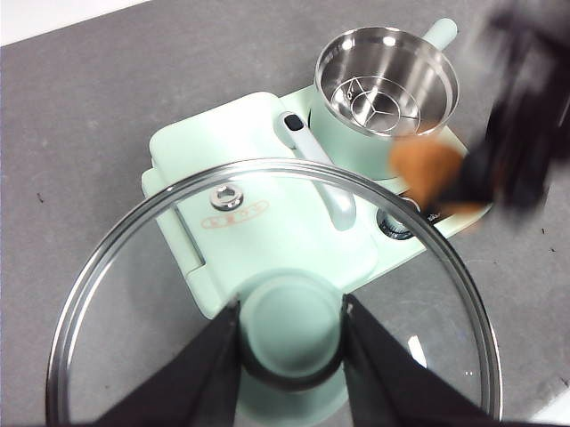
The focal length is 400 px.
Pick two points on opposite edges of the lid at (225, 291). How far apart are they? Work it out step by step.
Actual size ~ 15.3 cm
Edge pixels: (72, 291), (478, 292)
Size in the image = sqrt((478 - 72)**2 + (292 - 291)**2) = 406 px
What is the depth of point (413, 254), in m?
0.449
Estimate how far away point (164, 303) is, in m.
0.460
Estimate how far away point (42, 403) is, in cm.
40.7
